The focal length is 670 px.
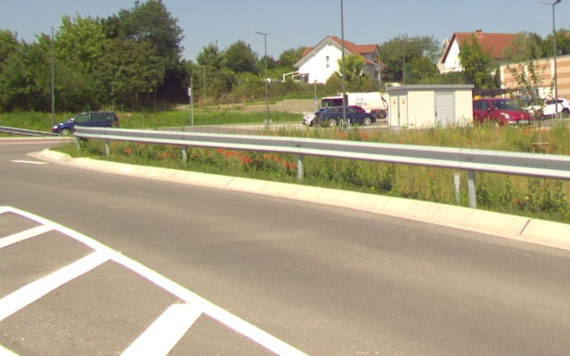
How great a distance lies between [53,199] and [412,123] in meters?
19.8

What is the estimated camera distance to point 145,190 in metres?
12.7

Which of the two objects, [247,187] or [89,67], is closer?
[247,187]

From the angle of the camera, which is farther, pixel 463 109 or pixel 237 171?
pixel 463 109

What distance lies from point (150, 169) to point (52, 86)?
62381mm

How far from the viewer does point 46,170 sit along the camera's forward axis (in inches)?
671

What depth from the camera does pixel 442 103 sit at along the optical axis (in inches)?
1148

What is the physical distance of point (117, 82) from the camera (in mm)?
77398

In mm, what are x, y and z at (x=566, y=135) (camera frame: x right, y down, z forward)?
(11588, -1601, 26474)

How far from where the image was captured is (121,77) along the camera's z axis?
253 feet

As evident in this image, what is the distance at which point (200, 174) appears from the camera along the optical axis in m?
14.4

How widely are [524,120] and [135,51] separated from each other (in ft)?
195

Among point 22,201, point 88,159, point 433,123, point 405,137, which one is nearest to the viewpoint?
point 22,201

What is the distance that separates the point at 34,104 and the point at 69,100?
3500 mm

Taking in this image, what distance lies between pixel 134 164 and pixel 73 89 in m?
61.5

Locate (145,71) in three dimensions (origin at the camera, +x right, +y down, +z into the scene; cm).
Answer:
(-1553, -1189, 7895)

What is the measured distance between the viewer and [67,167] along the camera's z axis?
17919mm

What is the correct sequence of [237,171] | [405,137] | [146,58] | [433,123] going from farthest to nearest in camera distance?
[146,58]
[433,123]
[405,137]
[237,171]

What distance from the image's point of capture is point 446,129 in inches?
1056

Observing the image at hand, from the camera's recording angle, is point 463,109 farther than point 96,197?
Yes

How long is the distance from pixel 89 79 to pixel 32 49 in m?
6.84

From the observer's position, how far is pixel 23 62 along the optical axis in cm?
7340

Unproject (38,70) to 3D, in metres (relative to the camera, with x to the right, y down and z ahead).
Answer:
(-24.86, -10.93, 72.92)
